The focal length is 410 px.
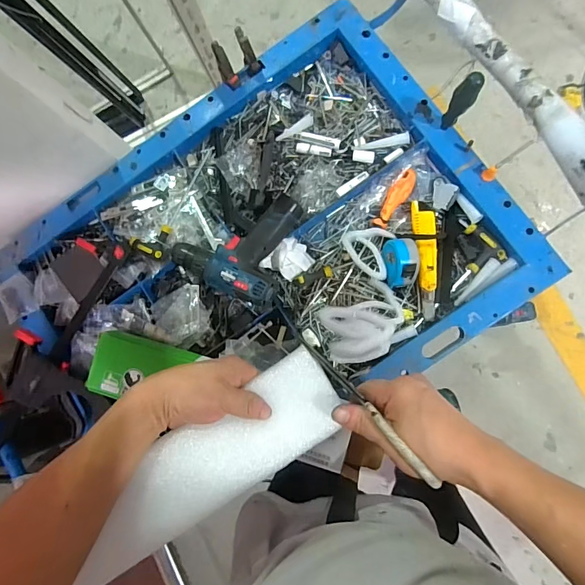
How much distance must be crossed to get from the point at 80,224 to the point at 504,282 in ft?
2.38

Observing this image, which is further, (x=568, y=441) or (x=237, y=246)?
(x=568, y=441)

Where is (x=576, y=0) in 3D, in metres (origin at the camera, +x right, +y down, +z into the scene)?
(1.010, -1.036, 1.448)

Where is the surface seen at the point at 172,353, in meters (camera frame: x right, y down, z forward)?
(-0.186, 0.095, 0.633)

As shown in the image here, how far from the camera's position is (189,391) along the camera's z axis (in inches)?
15.75

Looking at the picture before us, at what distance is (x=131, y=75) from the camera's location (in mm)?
1693

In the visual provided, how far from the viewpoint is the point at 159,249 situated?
0.68 meters

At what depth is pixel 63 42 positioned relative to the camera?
3.439 feet

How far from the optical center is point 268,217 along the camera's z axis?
0.63m

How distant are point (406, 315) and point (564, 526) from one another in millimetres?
378

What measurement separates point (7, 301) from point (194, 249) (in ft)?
1.18

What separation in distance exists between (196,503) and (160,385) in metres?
0.12

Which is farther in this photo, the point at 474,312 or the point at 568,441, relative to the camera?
the point at 568,441

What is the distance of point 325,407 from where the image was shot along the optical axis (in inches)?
16.51

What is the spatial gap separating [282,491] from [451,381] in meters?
0.72

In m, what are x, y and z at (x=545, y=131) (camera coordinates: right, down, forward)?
(0.372, -0.237, 0.600)

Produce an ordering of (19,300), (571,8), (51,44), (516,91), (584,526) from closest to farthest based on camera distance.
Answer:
(584,526) < (516,91) < (19,300) < (51,44) < (571,8)

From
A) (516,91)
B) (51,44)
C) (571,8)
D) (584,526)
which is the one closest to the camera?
(584,526)

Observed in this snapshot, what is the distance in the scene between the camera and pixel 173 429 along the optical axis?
0.42m

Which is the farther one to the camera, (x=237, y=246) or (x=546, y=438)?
(x=546, y=438)

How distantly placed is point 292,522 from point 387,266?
384mm

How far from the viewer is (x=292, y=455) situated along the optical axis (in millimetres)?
413

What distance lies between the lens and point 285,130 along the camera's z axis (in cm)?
69.2
